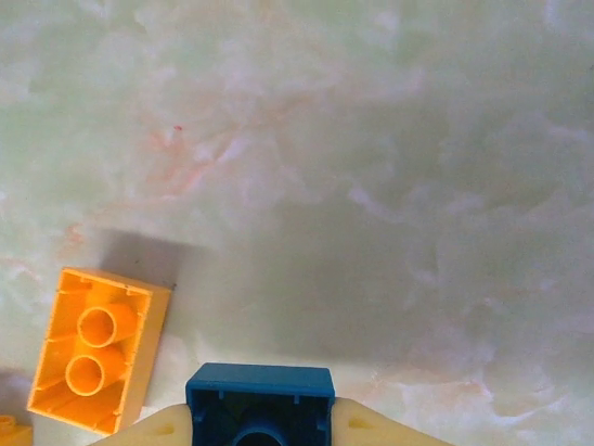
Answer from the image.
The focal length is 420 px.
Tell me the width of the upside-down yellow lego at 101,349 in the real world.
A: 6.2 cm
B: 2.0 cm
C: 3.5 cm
C
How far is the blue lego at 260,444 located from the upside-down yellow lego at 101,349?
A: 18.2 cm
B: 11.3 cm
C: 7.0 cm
C
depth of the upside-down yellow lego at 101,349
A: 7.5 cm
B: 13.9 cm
B
